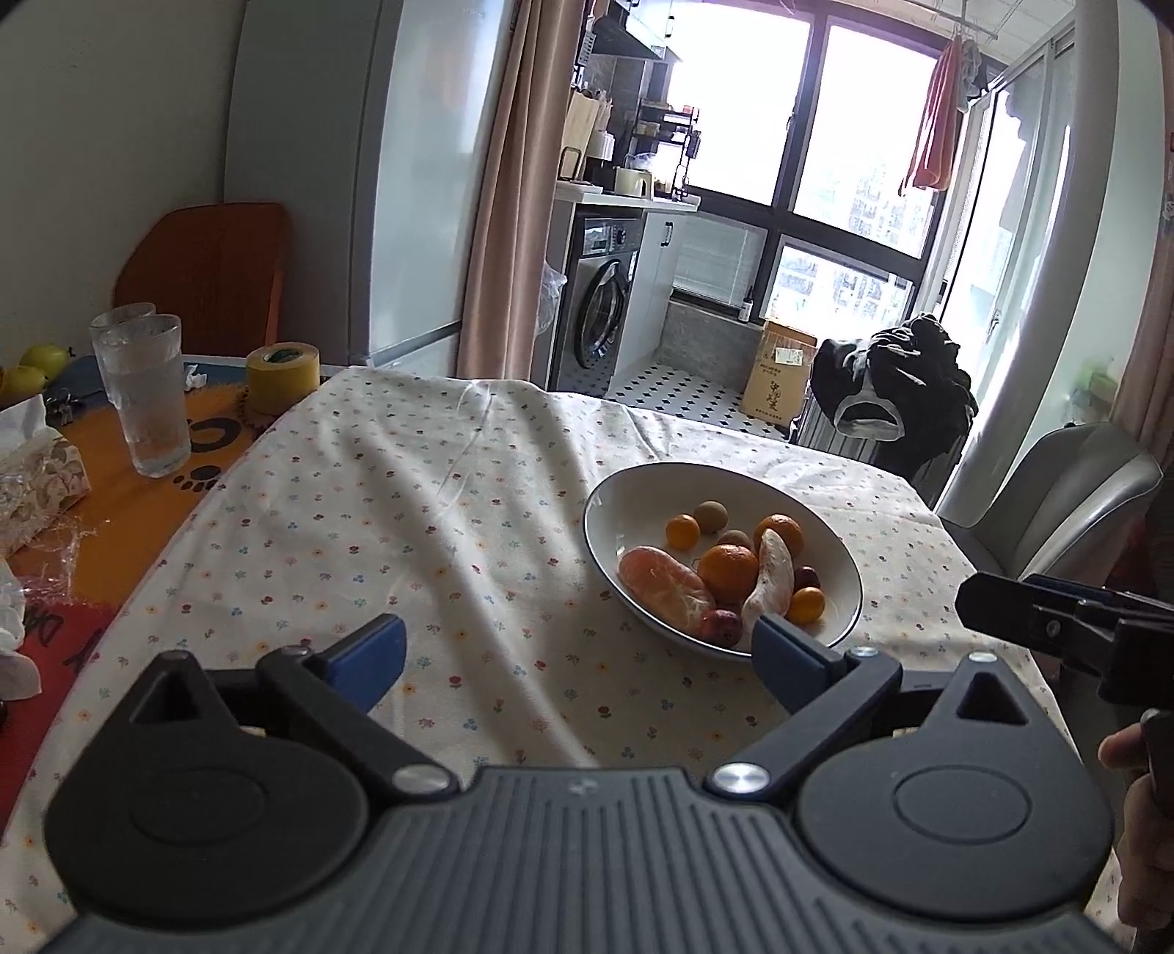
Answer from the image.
[request] To tow the yellow tape roll closer to the centre of the photo, which side of it should the rope be tied to, right or left? Answer in JSON.
[reply] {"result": "right"}
[request] After swapping the positions of the yellow tape roll and the orange at (x=727, y=568) in an editor, which side of the orange at (x=727, y=568) is the yellow tape roll on, left or right? Answer in JSON.
[reply] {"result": "right"}
